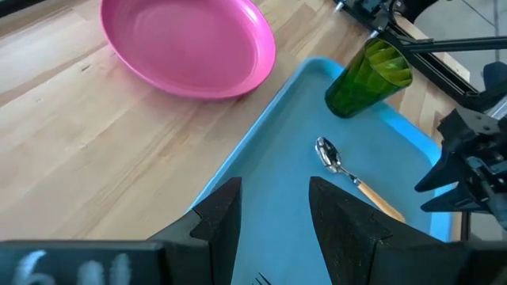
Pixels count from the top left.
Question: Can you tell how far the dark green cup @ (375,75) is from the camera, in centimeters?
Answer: 36.1

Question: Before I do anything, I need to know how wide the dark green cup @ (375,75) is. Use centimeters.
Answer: 7.5

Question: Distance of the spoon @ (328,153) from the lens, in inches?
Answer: 15.5

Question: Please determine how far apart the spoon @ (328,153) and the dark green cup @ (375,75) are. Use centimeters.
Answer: 13.0

